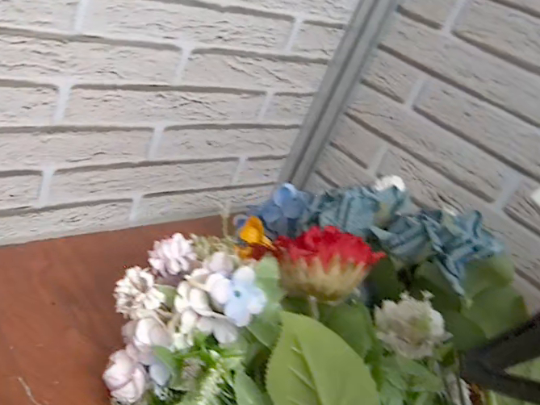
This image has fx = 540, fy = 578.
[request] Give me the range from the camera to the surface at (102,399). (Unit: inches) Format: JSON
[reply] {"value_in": 16.9}
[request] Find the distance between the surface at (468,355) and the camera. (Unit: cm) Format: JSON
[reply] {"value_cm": 40.4}
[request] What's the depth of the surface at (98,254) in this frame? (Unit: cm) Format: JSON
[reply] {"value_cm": 57.5}
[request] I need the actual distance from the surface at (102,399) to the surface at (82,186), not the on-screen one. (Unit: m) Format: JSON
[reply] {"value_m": 0.245}
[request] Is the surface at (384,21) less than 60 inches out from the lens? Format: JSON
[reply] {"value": true}
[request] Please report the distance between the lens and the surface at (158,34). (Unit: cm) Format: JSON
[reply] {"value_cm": 56.1}
